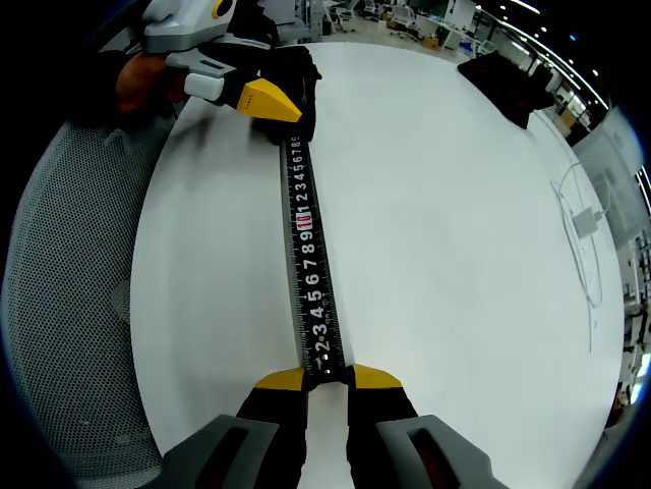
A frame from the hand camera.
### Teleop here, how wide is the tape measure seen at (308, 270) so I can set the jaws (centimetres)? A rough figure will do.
approx. 2 centimetres

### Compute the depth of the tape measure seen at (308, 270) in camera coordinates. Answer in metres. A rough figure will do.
approx. 0.12 metres

